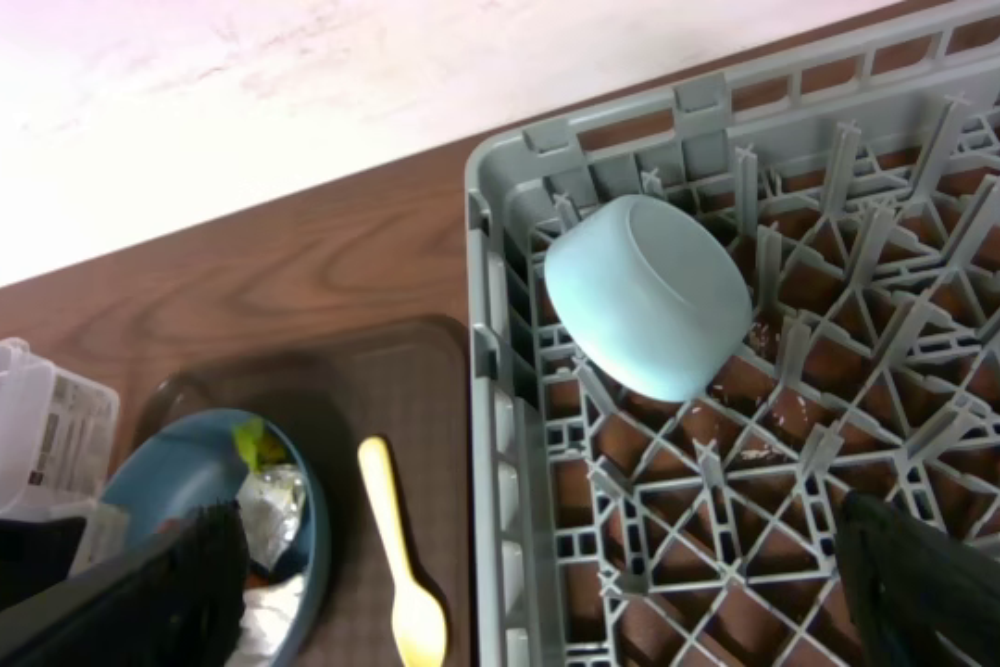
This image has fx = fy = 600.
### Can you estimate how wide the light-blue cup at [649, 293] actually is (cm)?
10.3

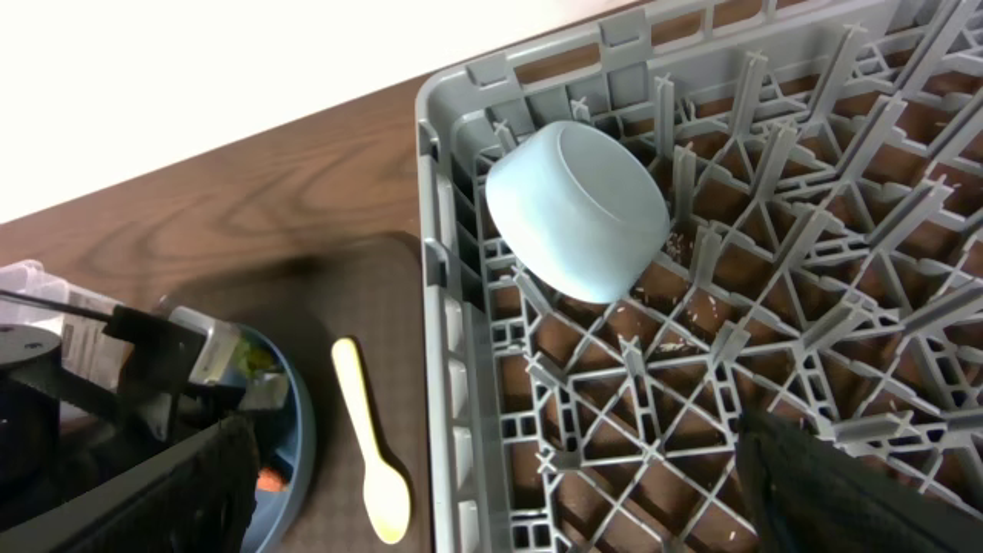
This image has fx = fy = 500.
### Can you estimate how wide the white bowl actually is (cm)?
10.4

